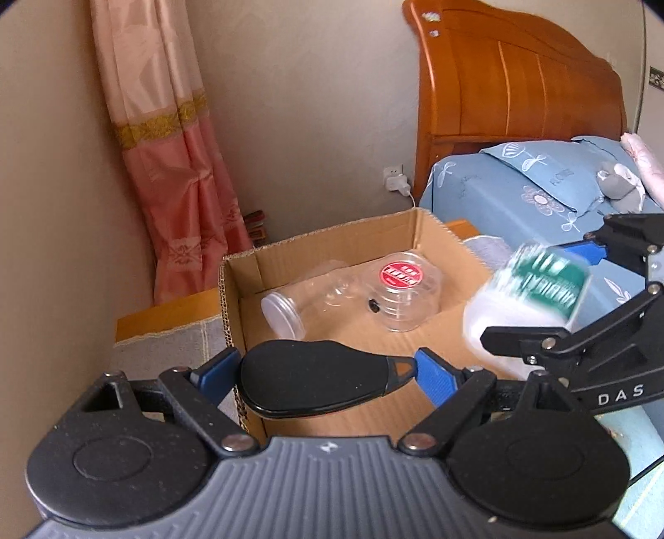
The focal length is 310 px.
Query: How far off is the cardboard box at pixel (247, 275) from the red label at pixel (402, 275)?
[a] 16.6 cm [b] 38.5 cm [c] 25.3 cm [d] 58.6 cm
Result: a
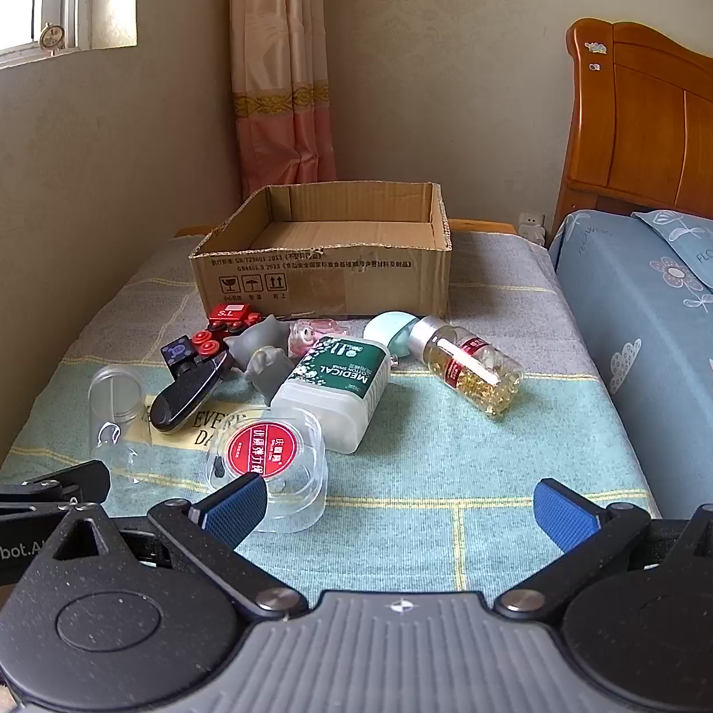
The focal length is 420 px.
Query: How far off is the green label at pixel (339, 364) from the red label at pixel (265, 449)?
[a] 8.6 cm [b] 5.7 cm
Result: a
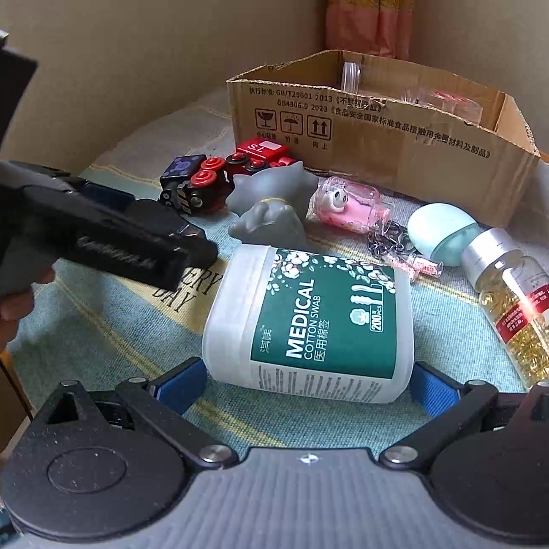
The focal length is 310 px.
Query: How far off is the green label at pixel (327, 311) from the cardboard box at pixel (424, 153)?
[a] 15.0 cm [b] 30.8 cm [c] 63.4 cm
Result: a
